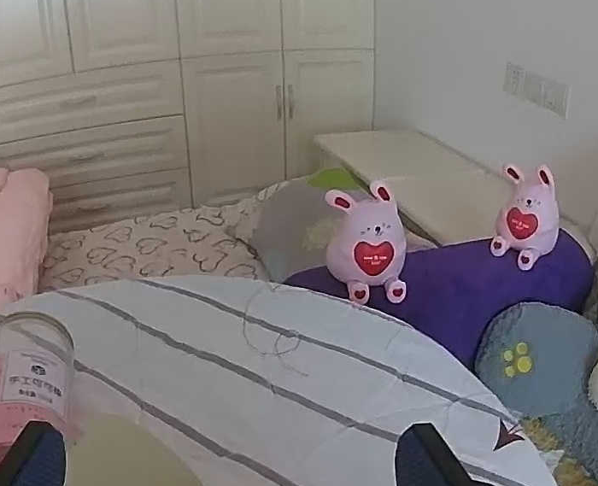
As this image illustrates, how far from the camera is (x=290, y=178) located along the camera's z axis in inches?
86.06

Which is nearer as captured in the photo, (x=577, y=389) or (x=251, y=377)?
(x=251, y=377)

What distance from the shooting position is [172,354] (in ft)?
1.32

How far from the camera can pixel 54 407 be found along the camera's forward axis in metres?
0.28

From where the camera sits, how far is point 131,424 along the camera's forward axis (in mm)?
242

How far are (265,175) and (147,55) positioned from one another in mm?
678

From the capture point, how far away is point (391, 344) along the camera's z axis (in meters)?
0.42

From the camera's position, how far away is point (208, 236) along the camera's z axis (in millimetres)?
1498

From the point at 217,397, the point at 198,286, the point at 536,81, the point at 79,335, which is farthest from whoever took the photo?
the point at 536,81

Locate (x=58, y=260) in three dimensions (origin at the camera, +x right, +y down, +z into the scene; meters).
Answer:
(-0.683, 0.040, 1.395)

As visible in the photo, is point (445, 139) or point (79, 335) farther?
point (445, 139)

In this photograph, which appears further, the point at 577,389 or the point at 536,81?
the point at 536,81

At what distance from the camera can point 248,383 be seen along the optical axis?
1.232 ft

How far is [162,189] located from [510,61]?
4.442 ft

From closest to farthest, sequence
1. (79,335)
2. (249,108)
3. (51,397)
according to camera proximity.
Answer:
(51,397) < (79,335) < (249,108)

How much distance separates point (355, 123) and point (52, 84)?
1217 mm

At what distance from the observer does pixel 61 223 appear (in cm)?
192.0

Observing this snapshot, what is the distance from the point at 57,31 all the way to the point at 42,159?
0.49 meters

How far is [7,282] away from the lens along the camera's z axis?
3.112 feet

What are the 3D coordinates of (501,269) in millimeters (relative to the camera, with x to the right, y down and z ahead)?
(329, 37, 810)

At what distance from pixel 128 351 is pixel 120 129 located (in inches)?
64.76

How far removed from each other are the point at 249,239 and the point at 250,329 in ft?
3.21

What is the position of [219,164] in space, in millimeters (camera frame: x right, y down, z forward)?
(-308, -314, 2064)
